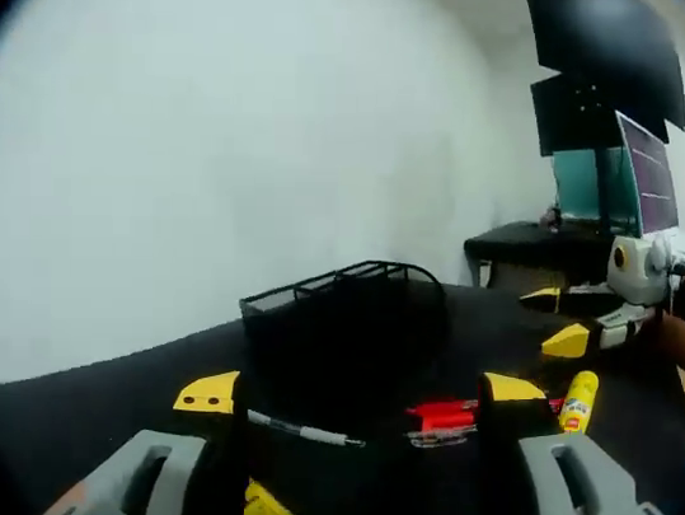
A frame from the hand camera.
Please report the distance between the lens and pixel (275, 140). ~20.7 inches
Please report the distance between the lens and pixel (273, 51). ~19.1 inches
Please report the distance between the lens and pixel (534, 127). ~56.7 inches
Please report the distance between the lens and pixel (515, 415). ~2.6 inches
